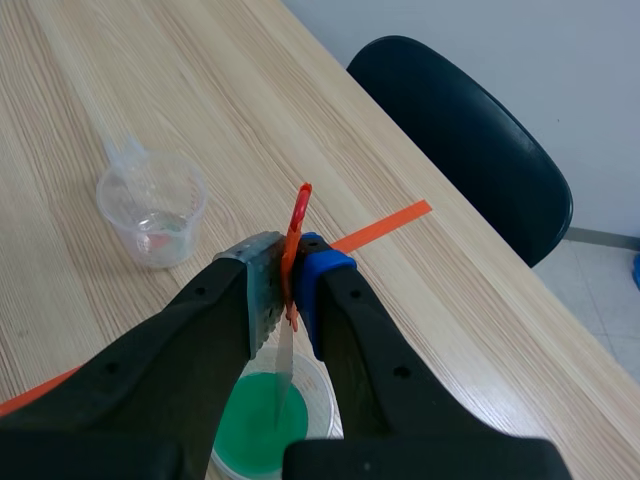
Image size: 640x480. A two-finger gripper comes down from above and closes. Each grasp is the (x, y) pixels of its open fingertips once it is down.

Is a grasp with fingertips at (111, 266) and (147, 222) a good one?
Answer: Yes

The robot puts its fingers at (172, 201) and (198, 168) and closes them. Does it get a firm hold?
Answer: Yes

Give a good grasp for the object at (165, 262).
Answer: [[83, 231], [143, 213]]

